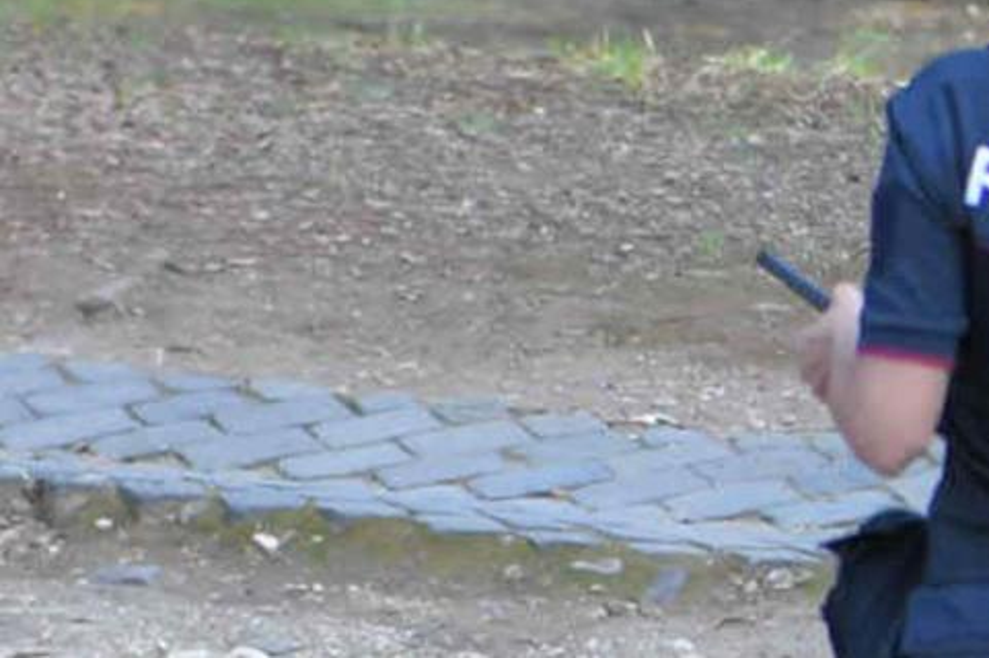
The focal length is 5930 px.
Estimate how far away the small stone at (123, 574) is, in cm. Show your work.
Edge pixels: (95, 575), (159, 575)
Physical size ~ 12.6 cm
Size in pixels = 159 - 95 = 64 px
Distance from the camera = focal length * physical size / size in pixels = 5930 * 12.6 / 64 = 1167.5 cm
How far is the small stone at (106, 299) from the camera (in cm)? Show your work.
Edge pixels: (76, 311), (138, 278)
Physical size ~ 17.5 cm
Size in pixels = sqrt((138 - 76)**2 + (311 - 278)**2) = 70 px
Distance from the camera = focal length * physical size / size in pixels = 5930 * 17.5 / 70 = 1482.5 cm
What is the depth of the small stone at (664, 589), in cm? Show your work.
Edge pixels: (681, 567), (652, 605)
Physical size ~ 8.9 cm
Size in pixels = sqrt((681 - 652)**2 + (605 - 567)**2) = 48 px
Distance from the camera = focal length * physical size / size in pixels = 5930 * 8.9 / 48 = 1099.5 cm
